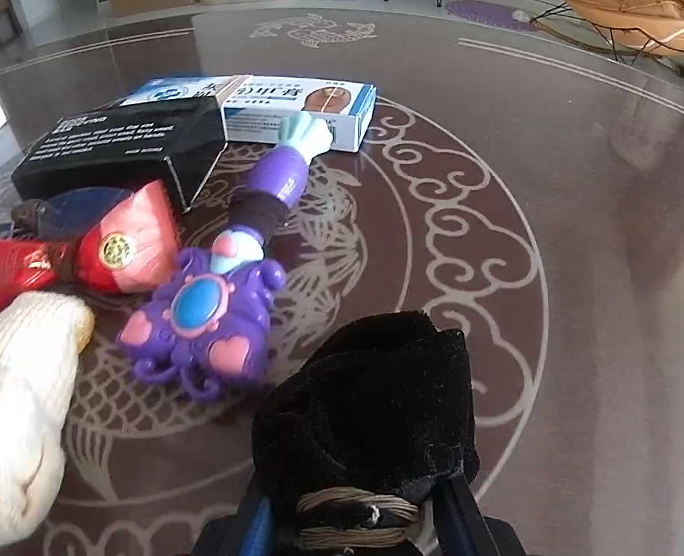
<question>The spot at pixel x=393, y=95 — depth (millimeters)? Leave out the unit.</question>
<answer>278</answer>
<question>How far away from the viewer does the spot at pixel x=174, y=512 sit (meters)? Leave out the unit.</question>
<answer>0.119</answer>
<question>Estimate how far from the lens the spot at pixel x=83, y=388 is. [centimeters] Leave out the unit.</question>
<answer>14.8</answer>
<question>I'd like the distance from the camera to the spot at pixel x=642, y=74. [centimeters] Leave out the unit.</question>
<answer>35.8</answer>
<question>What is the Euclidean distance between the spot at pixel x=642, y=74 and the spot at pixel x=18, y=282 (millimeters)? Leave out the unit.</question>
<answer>527</answer>
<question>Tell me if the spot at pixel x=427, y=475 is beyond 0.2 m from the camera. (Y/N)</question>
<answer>N</answer>
